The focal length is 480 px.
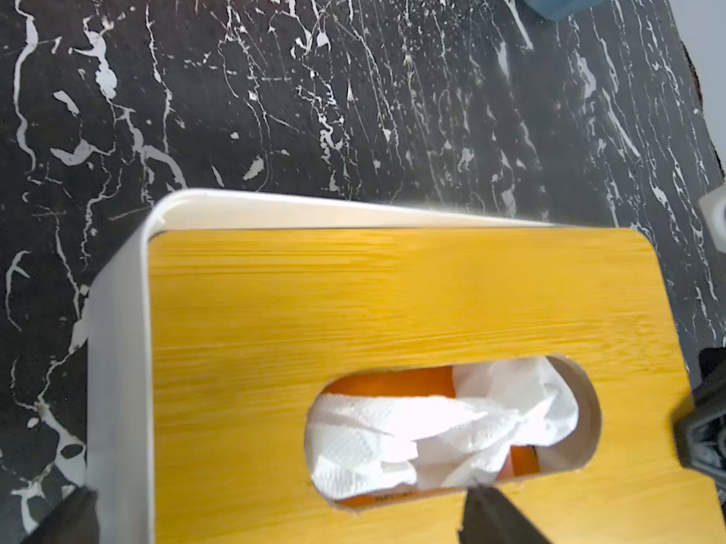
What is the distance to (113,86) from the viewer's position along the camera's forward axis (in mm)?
183

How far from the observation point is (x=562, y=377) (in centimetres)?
19.8

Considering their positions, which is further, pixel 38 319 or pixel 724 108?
pixel 724 108

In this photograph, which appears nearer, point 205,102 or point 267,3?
point 205,102

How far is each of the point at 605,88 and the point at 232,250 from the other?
17.84 inches

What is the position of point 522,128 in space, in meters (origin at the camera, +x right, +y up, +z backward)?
(0.116, 0.102, -0.374)

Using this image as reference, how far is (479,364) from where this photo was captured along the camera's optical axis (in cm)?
17.4

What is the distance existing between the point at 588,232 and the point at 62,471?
217mm

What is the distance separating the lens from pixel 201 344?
12.6 centimetres

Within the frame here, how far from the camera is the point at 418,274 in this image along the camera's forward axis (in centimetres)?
16.4

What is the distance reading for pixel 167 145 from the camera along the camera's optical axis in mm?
195

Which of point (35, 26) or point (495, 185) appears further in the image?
point (495, 185)

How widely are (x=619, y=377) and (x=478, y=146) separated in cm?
17.8

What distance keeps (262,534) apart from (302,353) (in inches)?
1.81

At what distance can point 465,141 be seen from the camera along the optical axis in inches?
12.91

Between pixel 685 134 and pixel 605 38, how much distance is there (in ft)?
0.524

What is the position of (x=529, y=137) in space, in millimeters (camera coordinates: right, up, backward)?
(122, 96, -378)

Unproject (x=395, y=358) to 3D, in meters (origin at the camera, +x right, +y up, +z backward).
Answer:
(0.009, -0.025, -0.155)

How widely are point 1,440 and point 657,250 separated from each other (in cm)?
51.7

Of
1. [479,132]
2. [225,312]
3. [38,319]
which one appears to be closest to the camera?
[225,312]

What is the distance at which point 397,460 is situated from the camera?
15.7 centimetres

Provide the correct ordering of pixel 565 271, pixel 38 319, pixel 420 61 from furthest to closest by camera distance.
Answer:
pixel 420 61 > pixel 565 271 > pixel 38 319

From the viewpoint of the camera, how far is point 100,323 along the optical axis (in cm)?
14.7
